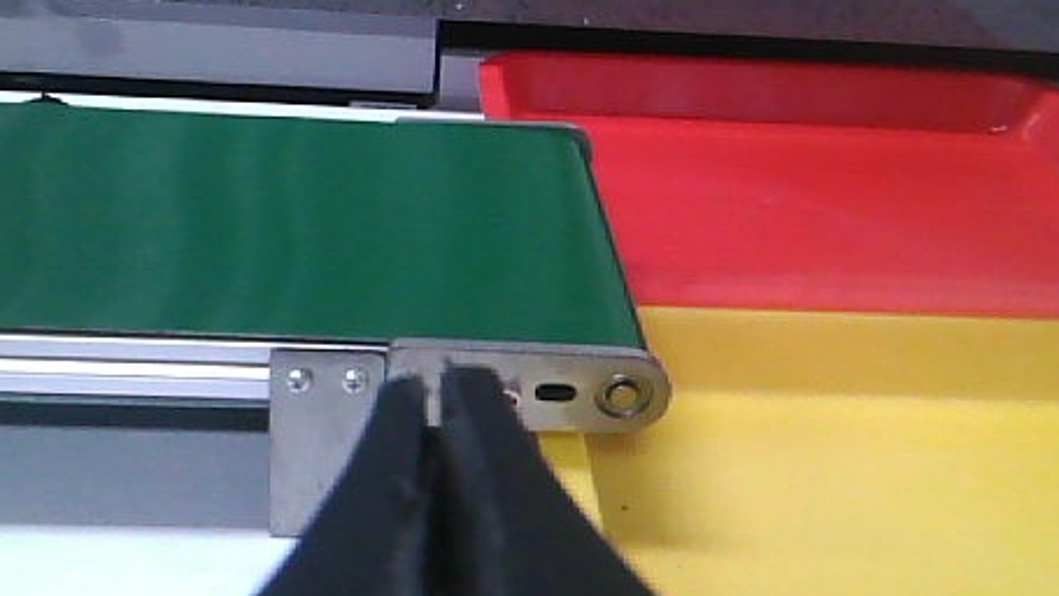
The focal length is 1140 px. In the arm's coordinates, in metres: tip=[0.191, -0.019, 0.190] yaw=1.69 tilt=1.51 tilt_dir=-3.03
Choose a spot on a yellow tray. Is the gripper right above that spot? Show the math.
Yellow tray: at (913, 515)
Where the gripper would land: below the image
Gap right in the image: about 0.155 m
Gap up in the image: about 0.195 m
Image right, in the arm's axes = (cos(yaw), sin(yaw)) = (cos(1.69), sin(1.69)) = (-0.119, 0.993)
Image up, in the arm's axes = (-sin(yaw), cos(yaw)) = (-0.993, -0.119)
Move = gap right * image right + gap up * image up = 0.155 * (-0.119, 0.993) + 0.195 * (-0.993, -0.119) = (-0.212, 0.131) m
Goal = tip + move = (0.191, -0.019) + (-0.212, 0.131) = (-0.021, 0.112) m
Length of the move = sqrt((-0.212)^2 + 0.131^2) = 0.249 m
Lined up (within 0.02 m)? 0.249 >= 0.02, so no
